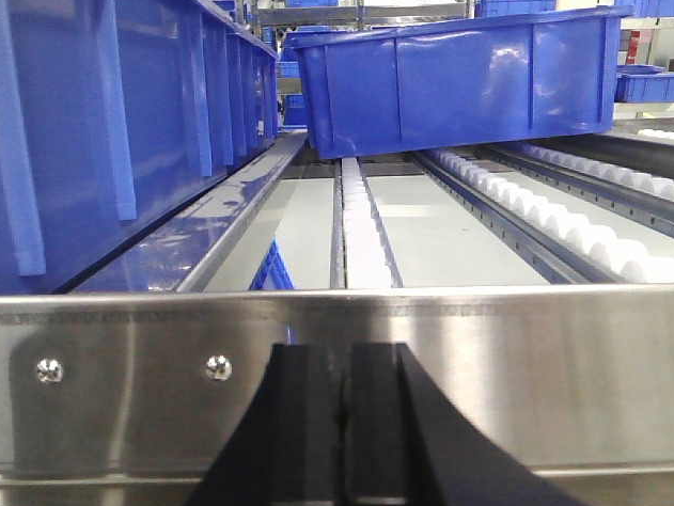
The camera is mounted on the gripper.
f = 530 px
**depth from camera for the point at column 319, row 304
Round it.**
17 centimeters

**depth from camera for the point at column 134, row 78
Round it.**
32 centimeters

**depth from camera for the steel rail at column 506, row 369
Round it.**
18 centimeters

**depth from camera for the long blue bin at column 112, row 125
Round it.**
29 centimeters

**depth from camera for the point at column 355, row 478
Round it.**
7 centimeters

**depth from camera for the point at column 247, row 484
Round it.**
7 centimeters

